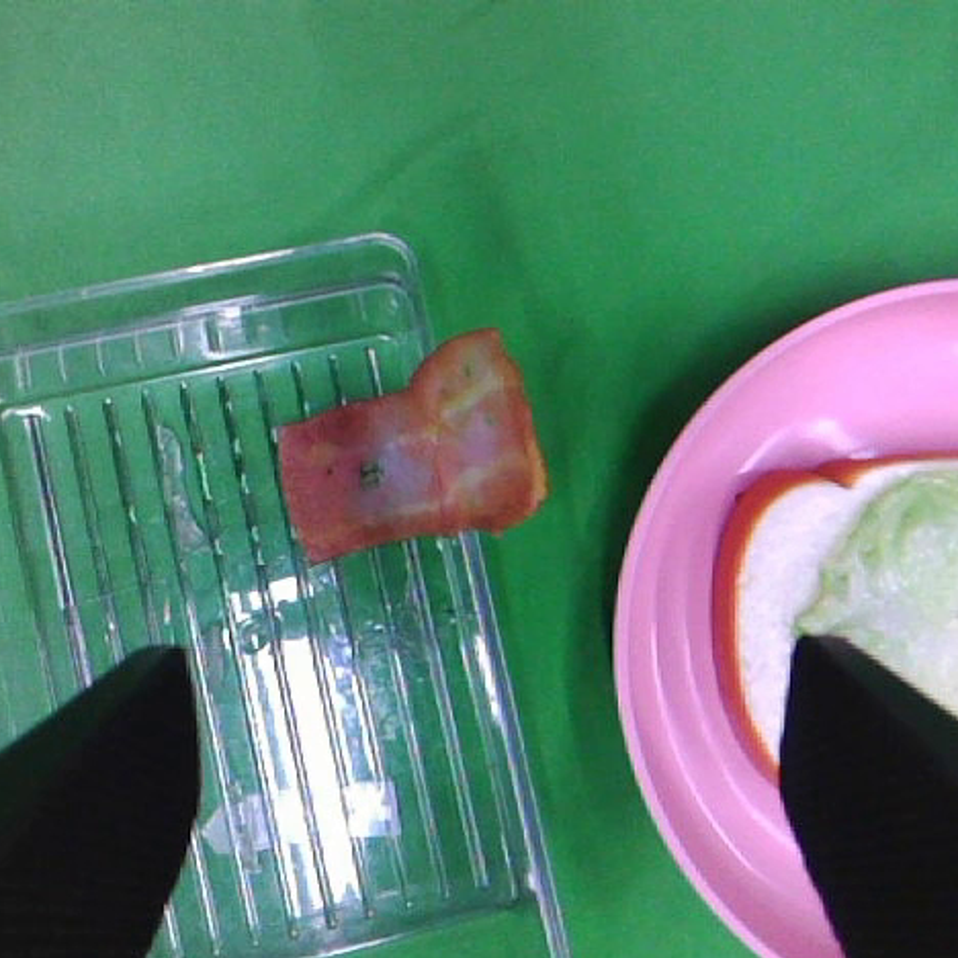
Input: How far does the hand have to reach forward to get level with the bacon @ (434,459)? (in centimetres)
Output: The bacon @ (434,459) is 13.1 centimetres ahead.
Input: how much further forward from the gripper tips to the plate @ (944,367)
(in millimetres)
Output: Looks like 189 millimetres.
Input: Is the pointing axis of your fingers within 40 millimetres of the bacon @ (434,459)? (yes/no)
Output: Yes
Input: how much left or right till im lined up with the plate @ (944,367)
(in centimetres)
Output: Looks like 13.9 centimetres to the right.
